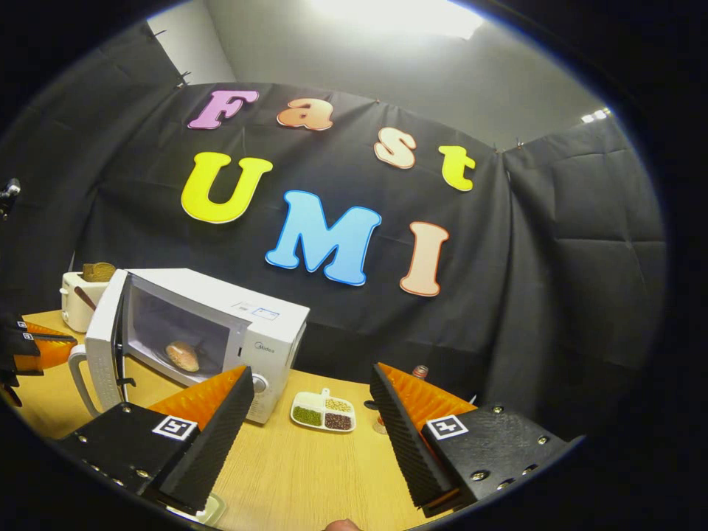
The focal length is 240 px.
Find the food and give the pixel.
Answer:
(182, 356)

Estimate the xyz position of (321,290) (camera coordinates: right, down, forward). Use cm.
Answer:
(-10.5, 9.6, 77.1)

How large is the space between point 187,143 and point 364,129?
2.526ft

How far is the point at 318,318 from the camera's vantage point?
0.762m

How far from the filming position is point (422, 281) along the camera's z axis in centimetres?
82.6

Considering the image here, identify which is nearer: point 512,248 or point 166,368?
point 166,368

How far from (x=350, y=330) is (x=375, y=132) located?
908 millimetres

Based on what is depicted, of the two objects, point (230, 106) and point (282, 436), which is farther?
point (230, 106)

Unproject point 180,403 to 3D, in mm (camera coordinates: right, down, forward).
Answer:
(-78, 75, 71)

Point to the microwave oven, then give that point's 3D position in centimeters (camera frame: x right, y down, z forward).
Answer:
(259, 332), at (-13.7, 11.4, 31.8)

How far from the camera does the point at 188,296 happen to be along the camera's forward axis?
0.348 metres

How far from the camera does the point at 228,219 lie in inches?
28.56

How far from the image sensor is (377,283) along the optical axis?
80.2cm

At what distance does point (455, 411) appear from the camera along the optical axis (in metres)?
0.085

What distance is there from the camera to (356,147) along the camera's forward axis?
0.842 metres

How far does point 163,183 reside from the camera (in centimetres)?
66.0

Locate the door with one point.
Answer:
(101,350)

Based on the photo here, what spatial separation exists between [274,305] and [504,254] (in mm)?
898

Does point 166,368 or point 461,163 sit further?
point 461,163

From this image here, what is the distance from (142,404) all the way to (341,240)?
76.6cm
